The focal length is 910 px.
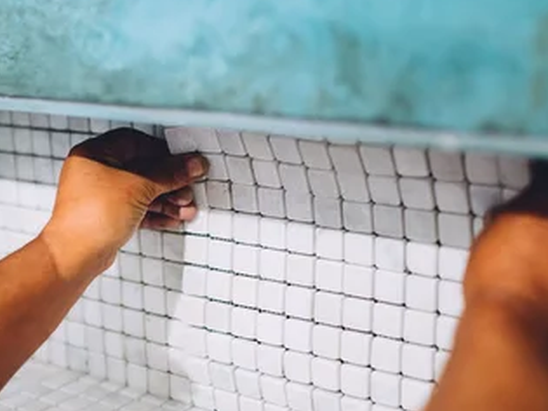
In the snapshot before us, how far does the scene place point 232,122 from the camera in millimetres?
721

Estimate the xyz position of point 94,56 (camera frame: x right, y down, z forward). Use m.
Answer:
(-0.16, -0.13, 0.78)

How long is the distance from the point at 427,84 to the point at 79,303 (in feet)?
2.29

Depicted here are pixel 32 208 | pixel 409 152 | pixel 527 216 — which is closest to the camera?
pixel 527 216

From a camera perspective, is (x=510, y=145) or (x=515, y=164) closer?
(x=510, y=145)

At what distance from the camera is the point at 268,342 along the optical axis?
3.37 ft

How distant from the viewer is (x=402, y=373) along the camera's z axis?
94cm

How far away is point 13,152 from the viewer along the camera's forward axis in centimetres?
118

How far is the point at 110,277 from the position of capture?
1.14 metres

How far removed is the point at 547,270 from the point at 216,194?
0.43 metres

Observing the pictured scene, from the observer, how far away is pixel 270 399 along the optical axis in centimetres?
105

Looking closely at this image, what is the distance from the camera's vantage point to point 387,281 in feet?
3.04

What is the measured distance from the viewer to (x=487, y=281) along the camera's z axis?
693 millimetres

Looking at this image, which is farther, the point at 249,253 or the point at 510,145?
the point at 249,253

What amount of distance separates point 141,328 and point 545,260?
59 centimetres

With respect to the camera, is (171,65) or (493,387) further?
(171,65)

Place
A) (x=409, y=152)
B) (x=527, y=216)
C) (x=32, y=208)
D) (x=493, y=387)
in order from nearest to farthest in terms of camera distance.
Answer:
(x=493, y=387) → (x=527, y=216) → (x=409, y=152) → (x=32, y=208)

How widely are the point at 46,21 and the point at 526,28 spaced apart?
0.42 meters

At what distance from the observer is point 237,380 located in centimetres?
106

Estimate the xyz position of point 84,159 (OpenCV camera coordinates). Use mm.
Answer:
(-208, -51, 987)

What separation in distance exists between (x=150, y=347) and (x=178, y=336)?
0.17ft

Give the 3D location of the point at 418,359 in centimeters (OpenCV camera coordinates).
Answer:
(15, 16, 93)

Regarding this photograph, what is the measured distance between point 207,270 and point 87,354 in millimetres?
255
